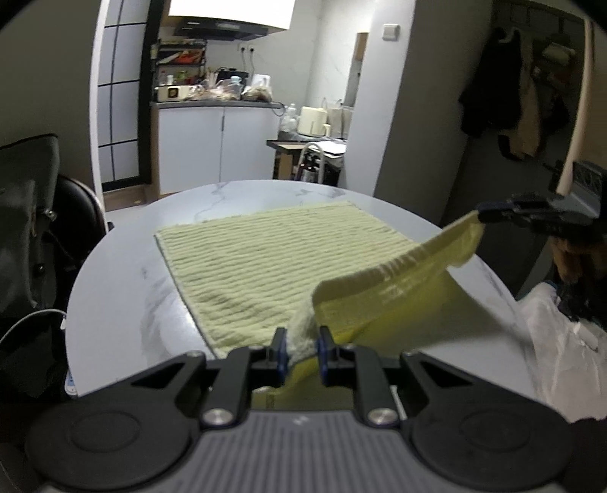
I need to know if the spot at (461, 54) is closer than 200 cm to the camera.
yes

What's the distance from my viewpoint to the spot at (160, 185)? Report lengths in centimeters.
183.3 cm

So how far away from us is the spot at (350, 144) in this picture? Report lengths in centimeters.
130.6 cm

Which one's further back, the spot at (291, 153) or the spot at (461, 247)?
the spot at (291, 153)

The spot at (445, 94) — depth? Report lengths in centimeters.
115.2 cm

